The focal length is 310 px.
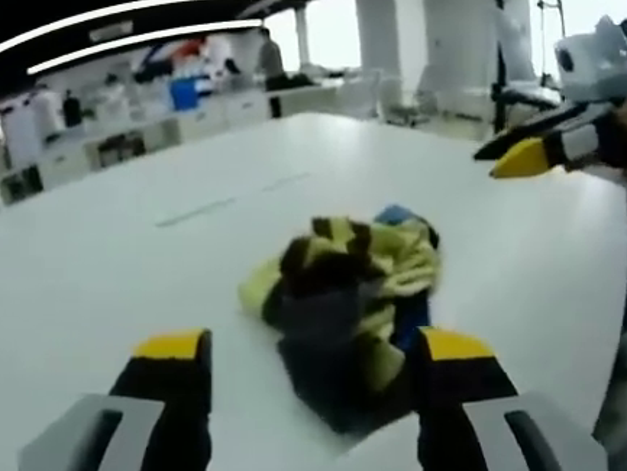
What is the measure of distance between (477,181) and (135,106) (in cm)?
241.2

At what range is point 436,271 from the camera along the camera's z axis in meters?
0.30

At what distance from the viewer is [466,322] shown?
246 millimetres

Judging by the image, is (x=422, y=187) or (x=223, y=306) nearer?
(x=223, y=306)

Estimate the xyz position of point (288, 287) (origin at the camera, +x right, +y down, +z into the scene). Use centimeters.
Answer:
(-2.0, 4.2, 24.7)

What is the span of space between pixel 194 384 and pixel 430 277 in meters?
0.25

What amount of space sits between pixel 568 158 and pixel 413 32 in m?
4.72

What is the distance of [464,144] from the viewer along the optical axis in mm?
706

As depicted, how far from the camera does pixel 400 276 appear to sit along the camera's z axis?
9.66 inches

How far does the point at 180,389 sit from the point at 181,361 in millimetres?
12

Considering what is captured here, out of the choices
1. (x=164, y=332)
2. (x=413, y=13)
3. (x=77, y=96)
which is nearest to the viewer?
(x=164, y=332)

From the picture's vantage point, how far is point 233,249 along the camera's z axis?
0.39m

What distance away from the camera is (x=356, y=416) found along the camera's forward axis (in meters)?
0.19

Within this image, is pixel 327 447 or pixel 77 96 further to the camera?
pixel 77 96

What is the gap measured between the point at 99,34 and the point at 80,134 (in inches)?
167.75

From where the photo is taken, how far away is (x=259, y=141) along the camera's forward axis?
2.911 feet

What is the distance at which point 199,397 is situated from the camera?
0.230 ft

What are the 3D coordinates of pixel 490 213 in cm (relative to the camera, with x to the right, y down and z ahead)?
(25.9, -2.6, 39.8)

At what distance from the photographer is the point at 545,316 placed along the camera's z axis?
0.23m

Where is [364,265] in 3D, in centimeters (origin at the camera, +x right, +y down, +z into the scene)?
(3.9, 2.4, 23.7)

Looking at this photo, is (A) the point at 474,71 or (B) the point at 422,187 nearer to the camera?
(B) the point at 422,187

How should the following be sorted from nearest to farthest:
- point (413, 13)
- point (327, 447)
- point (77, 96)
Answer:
point (327, 447) → point (413, 13) → point (77, 96)

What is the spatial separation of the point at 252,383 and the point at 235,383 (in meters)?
0.01
